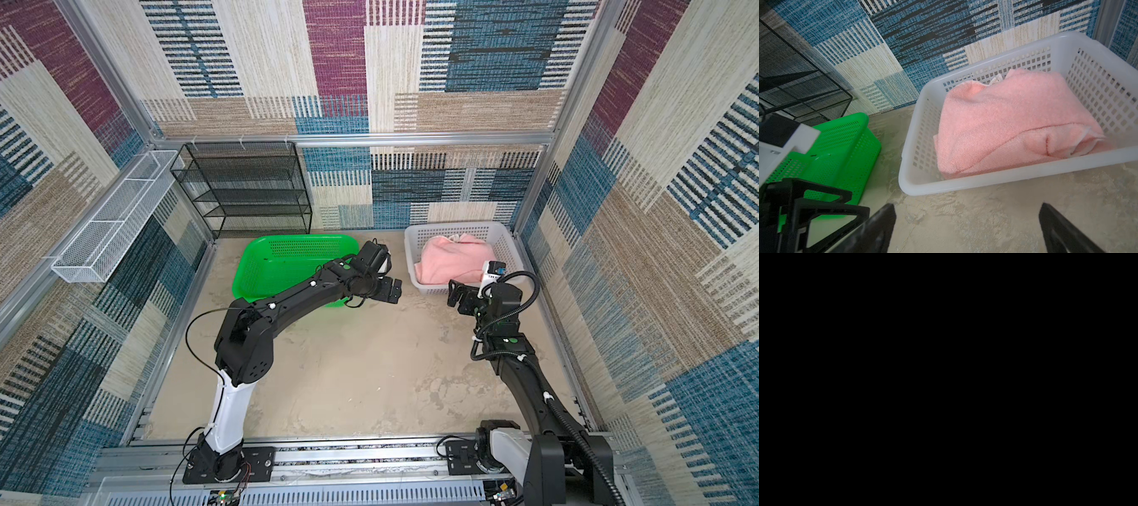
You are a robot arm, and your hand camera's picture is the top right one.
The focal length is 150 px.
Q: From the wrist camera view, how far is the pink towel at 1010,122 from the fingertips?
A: The gap is 15.0 cm.
